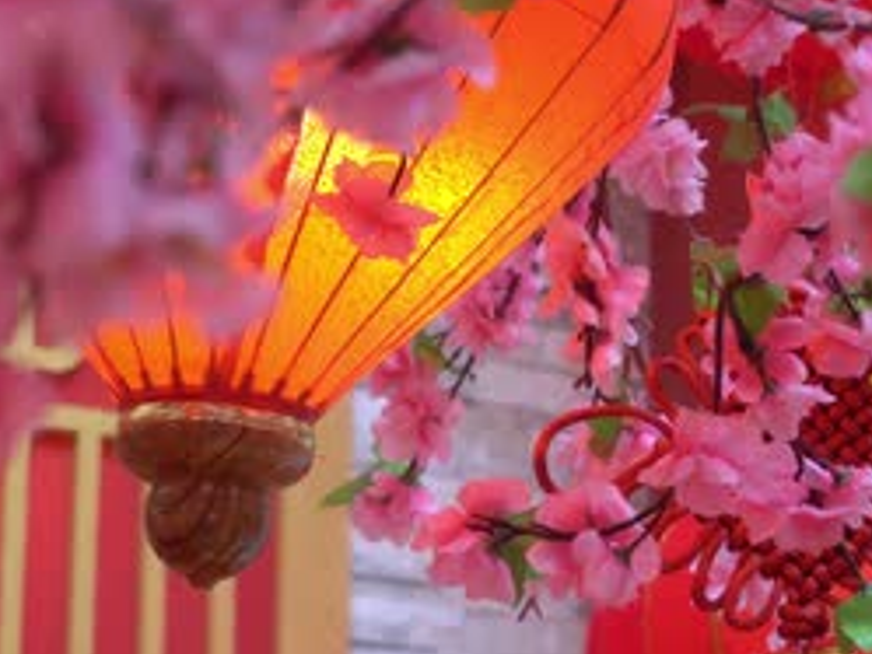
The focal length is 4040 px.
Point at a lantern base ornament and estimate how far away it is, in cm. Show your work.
Position in the image: (211, 480)
Endpoints: (169, 564), (246, 410)
Size in the image = sqrt((246 - 169)^2 + (564 - 410)^2) = 172 px
True size ≈ 7.0 cm
Distance = focal length * true size / size in the image = 4040 * 7.0 / 172 = 164.4 cm
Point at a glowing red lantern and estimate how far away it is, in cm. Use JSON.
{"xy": [372, 299], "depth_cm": 159.8}
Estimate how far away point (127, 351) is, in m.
1.64
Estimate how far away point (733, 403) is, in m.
1.84
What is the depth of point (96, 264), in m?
0.99
